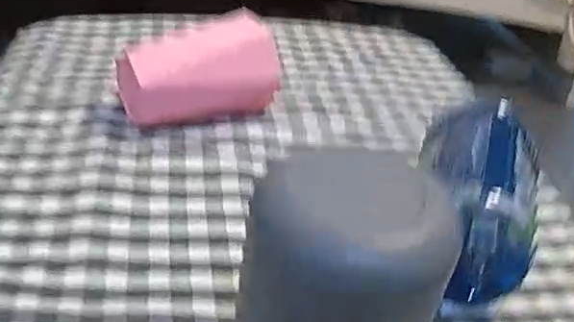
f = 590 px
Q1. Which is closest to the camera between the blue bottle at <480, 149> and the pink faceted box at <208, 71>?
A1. the blue bottle

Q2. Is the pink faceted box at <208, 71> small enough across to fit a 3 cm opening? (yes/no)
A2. no

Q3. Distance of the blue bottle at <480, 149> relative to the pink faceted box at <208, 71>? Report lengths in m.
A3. 0.176 m

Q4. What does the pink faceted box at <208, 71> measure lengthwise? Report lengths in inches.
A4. 4.2 in

